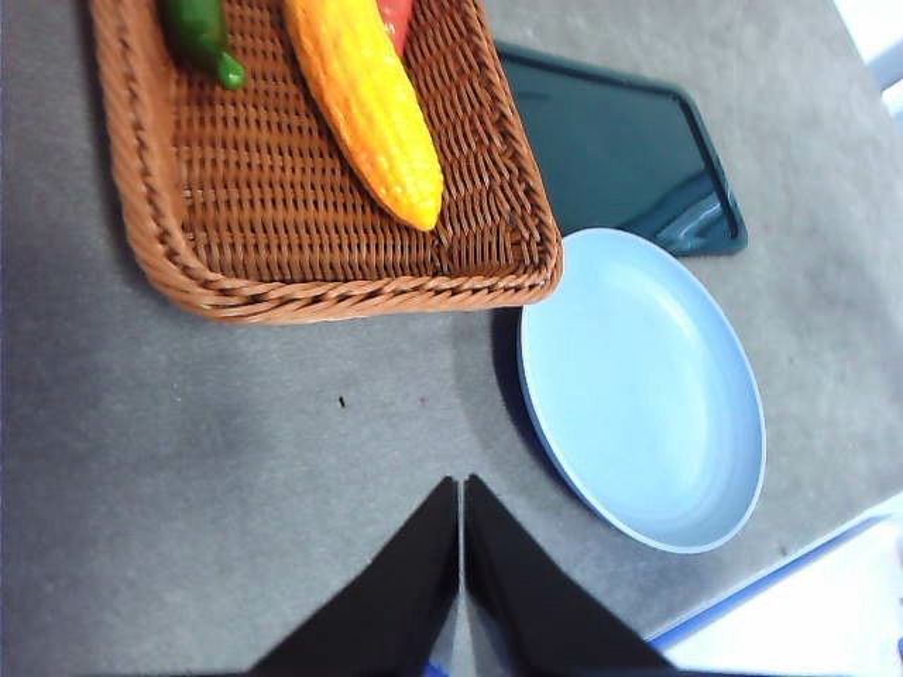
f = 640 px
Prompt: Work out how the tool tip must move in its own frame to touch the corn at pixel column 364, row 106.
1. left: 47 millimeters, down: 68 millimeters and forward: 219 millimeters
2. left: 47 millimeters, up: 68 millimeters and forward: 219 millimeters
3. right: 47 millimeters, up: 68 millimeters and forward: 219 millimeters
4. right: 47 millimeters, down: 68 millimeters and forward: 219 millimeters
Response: 2.

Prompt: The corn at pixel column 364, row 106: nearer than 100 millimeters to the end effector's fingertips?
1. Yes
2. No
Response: 2.

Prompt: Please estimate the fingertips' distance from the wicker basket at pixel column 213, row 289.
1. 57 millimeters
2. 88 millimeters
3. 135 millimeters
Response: 3.

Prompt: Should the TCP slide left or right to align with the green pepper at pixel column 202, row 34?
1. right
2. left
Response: 2.

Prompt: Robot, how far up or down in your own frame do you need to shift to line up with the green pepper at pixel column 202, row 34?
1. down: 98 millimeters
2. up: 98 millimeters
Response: 2.

